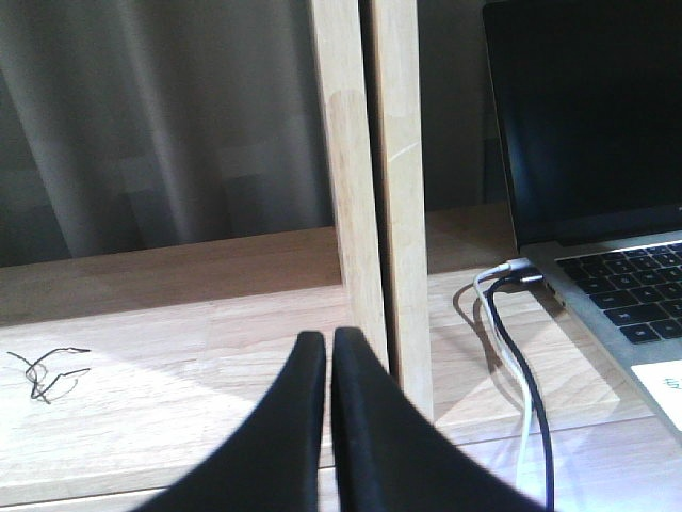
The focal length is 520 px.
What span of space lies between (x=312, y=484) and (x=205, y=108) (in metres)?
0.577

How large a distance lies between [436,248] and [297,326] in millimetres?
188

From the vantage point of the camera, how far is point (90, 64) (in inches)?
22.13

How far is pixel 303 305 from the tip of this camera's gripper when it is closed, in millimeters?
313

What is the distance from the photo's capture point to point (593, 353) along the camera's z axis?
35.5cm

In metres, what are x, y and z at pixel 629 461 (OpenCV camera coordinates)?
(0.191, 0.144, 0.337)

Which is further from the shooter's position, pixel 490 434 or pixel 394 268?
pixel 490 434

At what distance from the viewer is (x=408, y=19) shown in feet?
0.712

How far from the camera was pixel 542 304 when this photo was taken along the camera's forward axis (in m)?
0.415

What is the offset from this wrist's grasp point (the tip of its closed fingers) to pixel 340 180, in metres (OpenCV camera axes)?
(0.006, -0.055, 0.129)

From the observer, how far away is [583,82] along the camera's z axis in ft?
1.505

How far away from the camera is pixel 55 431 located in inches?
13.51

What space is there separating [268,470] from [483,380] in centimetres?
31.2

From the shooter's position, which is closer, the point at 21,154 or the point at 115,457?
the point at 115,457

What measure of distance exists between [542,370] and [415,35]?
0.241 m

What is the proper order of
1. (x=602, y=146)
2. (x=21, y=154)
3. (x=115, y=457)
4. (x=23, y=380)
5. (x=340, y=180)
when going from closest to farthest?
(x=340, y=180) → (x=115, y=457) → (x=23, y=380) → (x=602, y=146) → (x=21, y=154)

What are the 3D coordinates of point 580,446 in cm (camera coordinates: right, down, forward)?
(15.4, 13.0, 32.5)

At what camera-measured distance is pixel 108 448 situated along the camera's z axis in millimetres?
325

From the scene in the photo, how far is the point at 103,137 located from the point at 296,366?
0.587 meters

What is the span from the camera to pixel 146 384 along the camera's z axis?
0.372 m

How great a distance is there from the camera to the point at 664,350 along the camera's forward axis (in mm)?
330

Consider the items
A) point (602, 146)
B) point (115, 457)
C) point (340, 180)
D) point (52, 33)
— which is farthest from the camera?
point (52, 33)

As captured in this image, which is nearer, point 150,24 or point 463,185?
point 150,24

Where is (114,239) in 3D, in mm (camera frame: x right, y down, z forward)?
(-252, 6, 626)

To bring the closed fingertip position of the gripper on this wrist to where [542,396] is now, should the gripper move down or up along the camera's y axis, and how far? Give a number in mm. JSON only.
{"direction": "down", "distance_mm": 71}

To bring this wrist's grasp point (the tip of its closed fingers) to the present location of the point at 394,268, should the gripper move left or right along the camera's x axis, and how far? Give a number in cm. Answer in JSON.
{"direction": "right", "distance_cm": 3.3}

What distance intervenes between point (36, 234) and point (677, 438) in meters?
0.677
